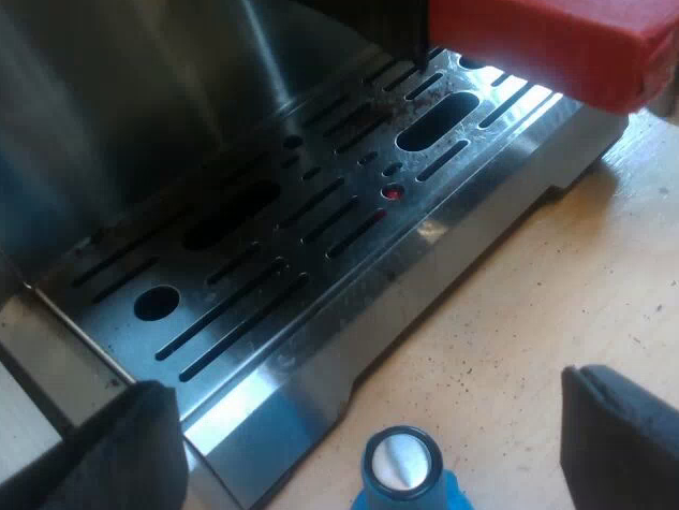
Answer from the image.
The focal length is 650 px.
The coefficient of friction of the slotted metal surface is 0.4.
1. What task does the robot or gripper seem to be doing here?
It seems to be working at or cleaning around a coffee machine, though the exact step isn't clear.
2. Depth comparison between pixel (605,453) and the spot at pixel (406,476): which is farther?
The spot at pixel (406,476).
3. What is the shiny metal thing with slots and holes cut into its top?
It is a drip tray, likely part of a coffee machine.
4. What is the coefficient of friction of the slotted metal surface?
It is 0.4.
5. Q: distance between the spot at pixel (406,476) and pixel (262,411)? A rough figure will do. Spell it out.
Seven centimetres.
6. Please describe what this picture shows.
A close-up view from a gripper shows a slotted metal drip tray on a light, speckled surface, with a red object at the top right and a round silver-topped item with blue at the bottom.
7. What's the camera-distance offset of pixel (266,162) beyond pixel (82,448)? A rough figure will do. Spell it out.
Twenty-four centimetres.
